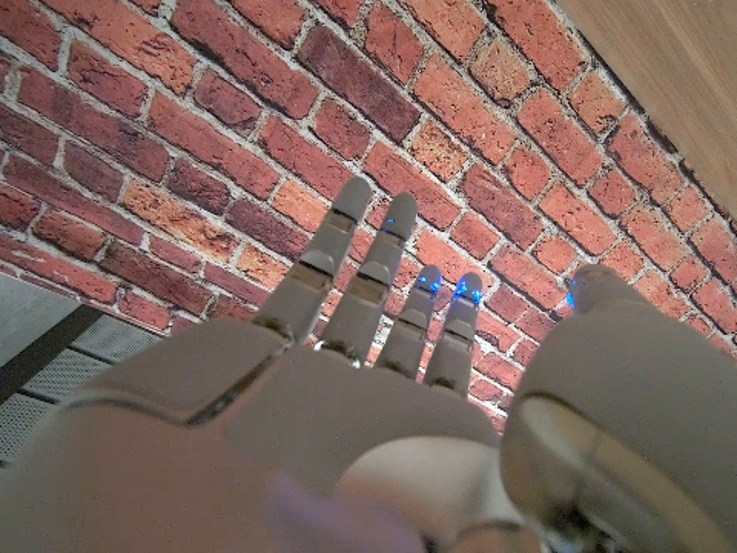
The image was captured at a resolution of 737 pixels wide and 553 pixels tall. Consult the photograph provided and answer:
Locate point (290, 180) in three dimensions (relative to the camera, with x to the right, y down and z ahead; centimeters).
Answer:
(-12.0, -14.3, 58.4)

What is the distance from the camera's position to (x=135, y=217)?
63.6 centimetres

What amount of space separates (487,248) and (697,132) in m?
0.344

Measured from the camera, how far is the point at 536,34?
0.470 m

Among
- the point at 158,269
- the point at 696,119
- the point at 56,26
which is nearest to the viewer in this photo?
the point at 696,119

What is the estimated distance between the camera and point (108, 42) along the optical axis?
514mm

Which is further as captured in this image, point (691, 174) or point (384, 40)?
point (691, 174)

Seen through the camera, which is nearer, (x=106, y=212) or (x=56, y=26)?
(x=56, y=26)

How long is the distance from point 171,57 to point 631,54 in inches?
24.24

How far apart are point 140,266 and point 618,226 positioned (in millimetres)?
880

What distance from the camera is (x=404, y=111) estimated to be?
52.3cm

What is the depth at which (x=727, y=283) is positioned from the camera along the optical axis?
630 mm

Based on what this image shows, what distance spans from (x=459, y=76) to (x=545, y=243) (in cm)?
31.5

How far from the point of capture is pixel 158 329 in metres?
0.731

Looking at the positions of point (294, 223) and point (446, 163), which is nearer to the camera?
point (446, 163)

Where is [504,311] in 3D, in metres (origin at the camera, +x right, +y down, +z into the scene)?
(0.288, 0.068, 0.683)

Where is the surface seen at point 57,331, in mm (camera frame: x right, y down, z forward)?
(-1074, 182, 1378)

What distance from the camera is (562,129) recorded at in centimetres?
52.2

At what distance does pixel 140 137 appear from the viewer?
1.875ft

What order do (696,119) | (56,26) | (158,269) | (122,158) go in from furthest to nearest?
(158,269)
(122,158)
(56,26)
(696,119)

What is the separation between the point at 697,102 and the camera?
0.383 m

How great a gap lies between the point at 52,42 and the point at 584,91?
739mm

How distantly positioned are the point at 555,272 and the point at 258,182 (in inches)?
22.16
